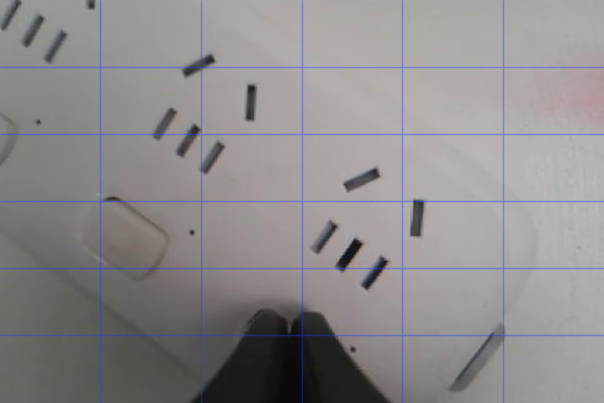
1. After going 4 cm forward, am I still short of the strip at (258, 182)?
no
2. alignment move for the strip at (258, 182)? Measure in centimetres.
Jog 0.6 cm left and 3.6 cm up.
